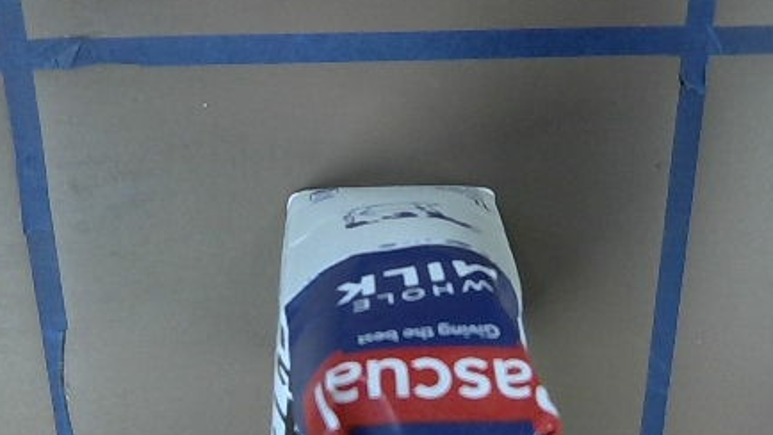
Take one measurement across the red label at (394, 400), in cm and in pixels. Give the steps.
Actual span: about 4.5 cm
Opposite edges: (305, 410), (542, 385)
Span in pixels = sqrt((542 - 305)^2 + (410 - 385)^2) = 238 px
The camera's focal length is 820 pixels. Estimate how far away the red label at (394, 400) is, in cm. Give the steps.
Distance from the camera = focal length * actual span / span in pixels = 820 * 4.5 / 238 = 15.5 cm
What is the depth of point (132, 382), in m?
0.323
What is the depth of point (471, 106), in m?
0.298
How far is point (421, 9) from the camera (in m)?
0.285
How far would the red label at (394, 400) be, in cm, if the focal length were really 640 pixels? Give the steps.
Distance from the camera = focal length * actual span / span in pixels = 640 * 4.5 / 238 = 12.1 cm
